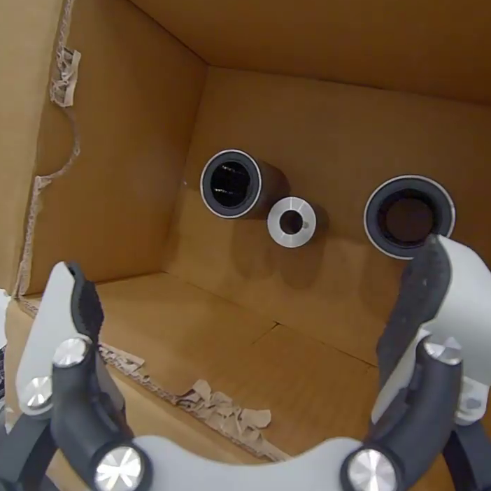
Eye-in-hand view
estimated width of the small silver sleeve (cm):
4
estimated depth of the small silver sleeve (cm):
26
the black tube distance to camera (cm):
27
